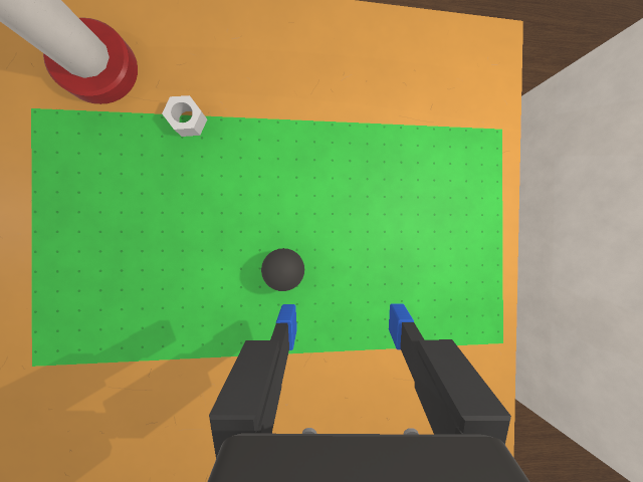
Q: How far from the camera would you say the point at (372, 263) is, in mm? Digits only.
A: 338
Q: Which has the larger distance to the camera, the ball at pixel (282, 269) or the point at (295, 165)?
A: point at (295, 165)
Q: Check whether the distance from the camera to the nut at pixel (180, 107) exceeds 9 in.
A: yep
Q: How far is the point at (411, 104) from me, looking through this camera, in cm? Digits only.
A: 34.4
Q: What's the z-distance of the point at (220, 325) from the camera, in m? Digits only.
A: 0.318
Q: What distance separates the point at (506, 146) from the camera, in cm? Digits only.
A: 35.9
